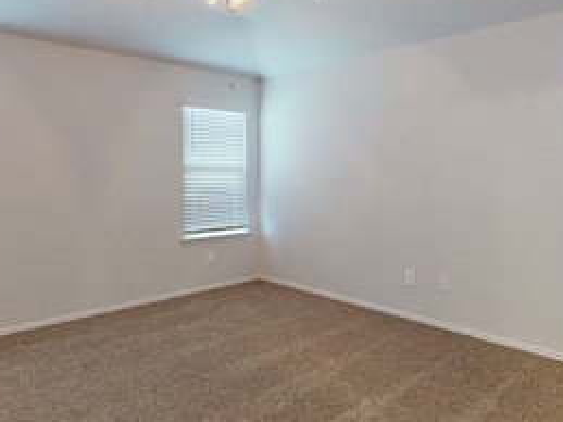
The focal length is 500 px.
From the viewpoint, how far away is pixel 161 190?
15.6 feet

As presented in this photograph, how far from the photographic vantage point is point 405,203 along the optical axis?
436 centimetres

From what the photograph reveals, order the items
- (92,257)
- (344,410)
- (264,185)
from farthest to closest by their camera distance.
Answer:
(264,185), (92,257), (344,410)

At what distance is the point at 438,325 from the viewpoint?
13.8 ft

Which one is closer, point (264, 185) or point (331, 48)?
point (331, 48)

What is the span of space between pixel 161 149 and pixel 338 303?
2.23m

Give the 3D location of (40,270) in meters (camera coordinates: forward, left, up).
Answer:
(3.96, 1.99, -0.47)

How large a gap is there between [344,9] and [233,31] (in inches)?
36.8

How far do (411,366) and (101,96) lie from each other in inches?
128

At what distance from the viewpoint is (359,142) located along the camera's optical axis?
4.63m

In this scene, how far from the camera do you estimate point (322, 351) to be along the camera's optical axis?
3.62 metres

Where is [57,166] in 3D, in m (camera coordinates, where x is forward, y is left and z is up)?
(3.99, 1.89, 0.39)

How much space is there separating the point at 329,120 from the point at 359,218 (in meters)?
1.00

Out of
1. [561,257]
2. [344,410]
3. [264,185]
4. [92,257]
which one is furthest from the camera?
[264,185]

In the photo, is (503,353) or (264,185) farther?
(264,185)

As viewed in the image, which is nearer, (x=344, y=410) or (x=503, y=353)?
(x=344, y=410)

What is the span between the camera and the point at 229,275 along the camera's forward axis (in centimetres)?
540

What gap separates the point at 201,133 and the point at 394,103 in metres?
1.97

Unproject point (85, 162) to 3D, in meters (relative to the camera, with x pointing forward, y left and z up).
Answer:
(4.17, 1.72, 0.44)

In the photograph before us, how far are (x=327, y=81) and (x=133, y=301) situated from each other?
279 cm

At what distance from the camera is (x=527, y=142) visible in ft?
11.9

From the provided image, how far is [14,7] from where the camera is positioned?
3121 mm

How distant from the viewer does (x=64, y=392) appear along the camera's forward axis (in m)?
2.87
